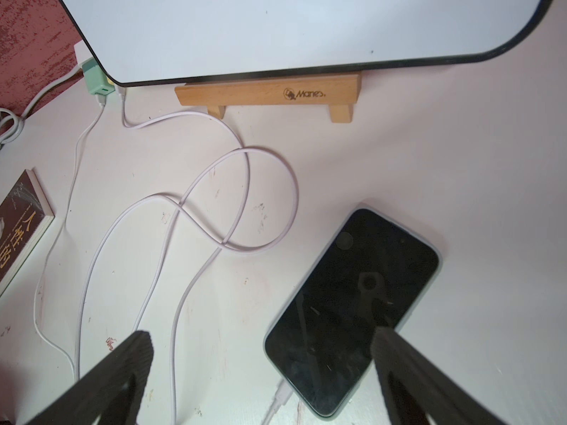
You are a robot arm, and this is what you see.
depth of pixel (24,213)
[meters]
0.368 meters
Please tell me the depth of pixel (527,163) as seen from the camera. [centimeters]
19.8 centimeters
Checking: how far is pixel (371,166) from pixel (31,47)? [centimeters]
61.4 centimeters
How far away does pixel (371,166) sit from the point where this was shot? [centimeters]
23.1 centimeters
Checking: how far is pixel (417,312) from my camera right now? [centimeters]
19.4 centimeters
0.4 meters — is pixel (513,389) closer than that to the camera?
yes
